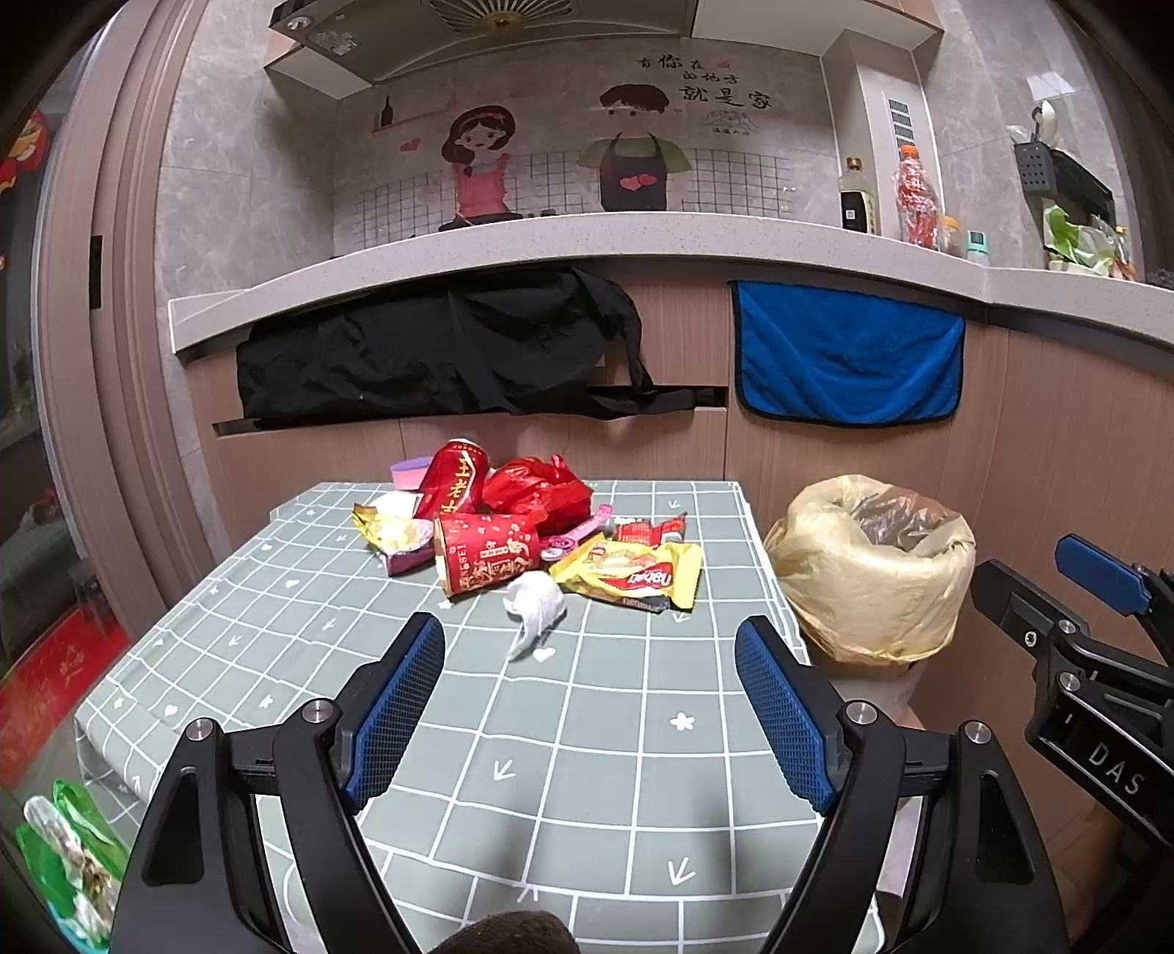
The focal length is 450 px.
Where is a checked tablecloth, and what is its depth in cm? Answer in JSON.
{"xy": [624, 770], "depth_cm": 21.3}
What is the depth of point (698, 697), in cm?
25.9
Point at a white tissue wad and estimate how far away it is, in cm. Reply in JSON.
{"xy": [536, 598], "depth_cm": 30.6}
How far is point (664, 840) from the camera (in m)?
0.170
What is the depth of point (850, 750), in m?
0.063
